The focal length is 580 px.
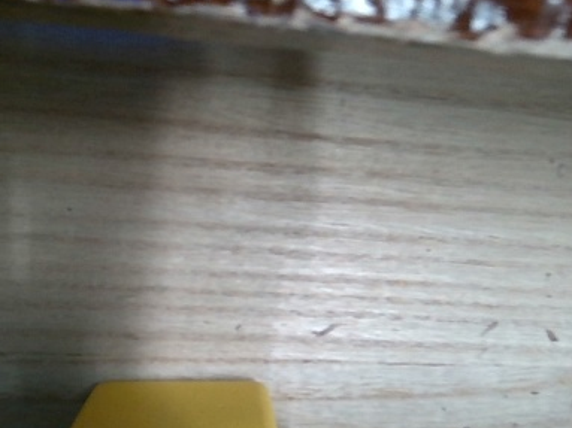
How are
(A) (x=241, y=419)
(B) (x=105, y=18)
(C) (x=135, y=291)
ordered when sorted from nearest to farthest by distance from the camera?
1. (B) (x=105, y=18)
2. (A) (x=241, y=419)
3. (C) (x=135, y=291)

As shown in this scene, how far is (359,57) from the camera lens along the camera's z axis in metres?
0.164

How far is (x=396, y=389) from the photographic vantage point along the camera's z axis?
17.8cm

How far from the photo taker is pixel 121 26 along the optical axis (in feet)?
0.313

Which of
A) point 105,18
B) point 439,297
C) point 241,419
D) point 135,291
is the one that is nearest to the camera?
point 105,18

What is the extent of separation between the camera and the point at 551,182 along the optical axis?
0.598 feet

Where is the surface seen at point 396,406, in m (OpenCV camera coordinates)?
(0.034, 0.060, 0.179)

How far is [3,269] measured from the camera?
14.8cm

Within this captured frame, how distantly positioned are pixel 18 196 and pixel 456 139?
0.403 ft

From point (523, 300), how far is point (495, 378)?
0.026 meters

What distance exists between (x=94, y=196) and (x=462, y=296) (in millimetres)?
112

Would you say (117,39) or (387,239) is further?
(387,239)

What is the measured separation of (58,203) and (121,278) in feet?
0.086

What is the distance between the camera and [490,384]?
7.29 inches

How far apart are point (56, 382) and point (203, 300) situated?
48 millimetres

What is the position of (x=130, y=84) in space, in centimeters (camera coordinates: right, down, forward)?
(-4.1, -3.4, 15.2)

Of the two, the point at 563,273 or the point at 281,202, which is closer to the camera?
the point at 281,202

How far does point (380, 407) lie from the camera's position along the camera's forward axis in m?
0.177

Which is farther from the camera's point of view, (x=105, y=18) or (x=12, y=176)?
(x=12, y=176)

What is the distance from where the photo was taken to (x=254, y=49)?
0.158 metres

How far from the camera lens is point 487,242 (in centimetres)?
18.0

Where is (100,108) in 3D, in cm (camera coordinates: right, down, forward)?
(-4.9, -2.8, 15.1)
